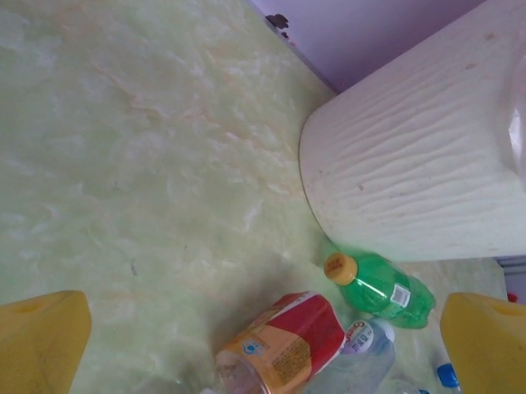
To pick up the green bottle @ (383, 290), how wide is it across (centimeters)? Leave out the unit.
5.8
